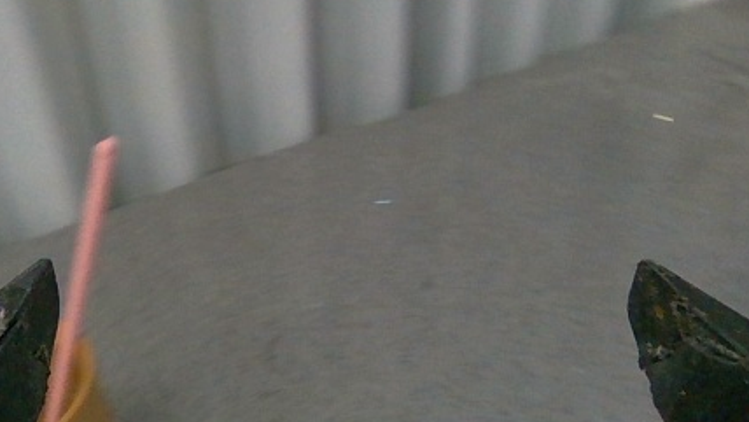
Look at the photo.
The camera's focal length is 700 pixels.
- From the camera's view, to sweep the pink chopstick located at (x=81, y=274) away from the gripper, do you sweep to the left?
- Yes.
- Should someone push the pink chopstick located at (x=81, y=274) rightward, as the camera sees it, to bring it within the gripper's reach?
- Yes.
